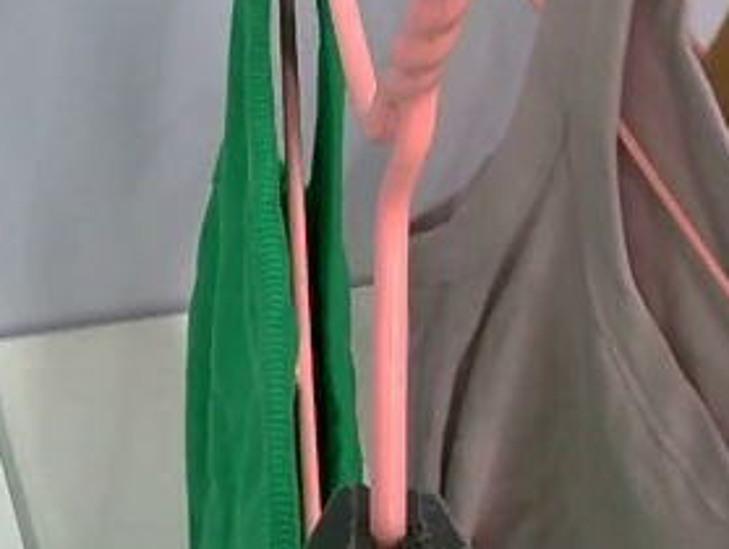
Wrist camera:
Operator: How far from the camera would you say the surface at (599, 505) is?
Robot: 433 mm
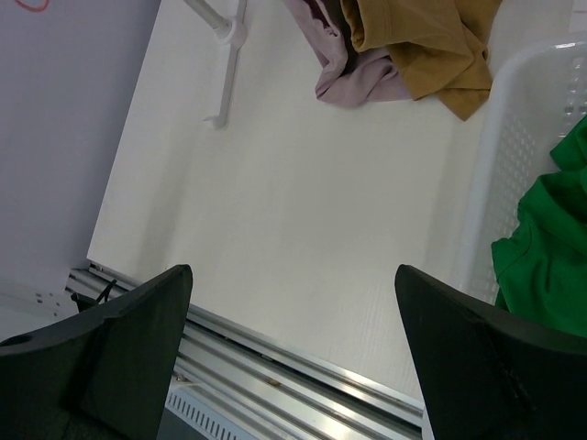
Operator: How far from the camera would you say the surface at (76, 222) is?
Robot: 817 mm
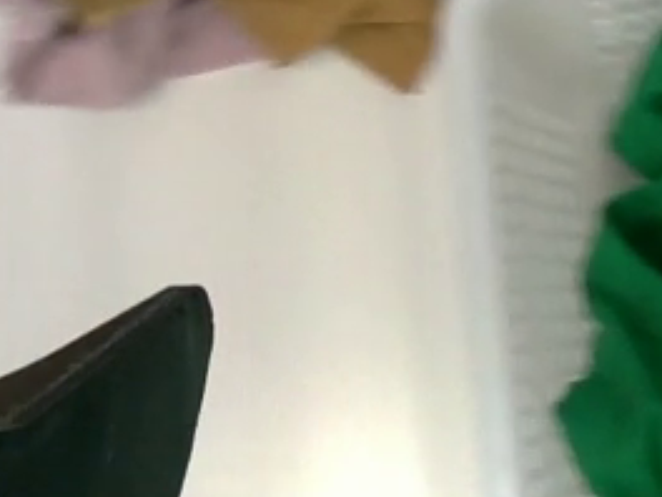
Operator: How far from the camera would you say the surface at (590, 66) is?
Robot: 387 mm
